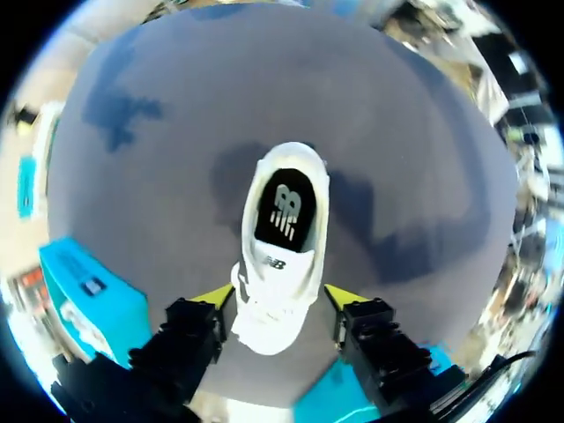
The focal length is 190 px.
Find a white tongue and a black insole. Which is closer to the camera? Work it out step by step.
White tongue: at (283, 268), depth ≈ 15.2 cm
Black insole: at (286, 204), depth ≈ 20.4 cm
Depths: 15.2 < 20.4
Answer: white tongue
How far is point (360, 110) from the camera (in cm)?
22.2
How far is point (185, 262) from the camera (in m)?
0.260
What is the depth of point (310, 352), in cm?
28.2
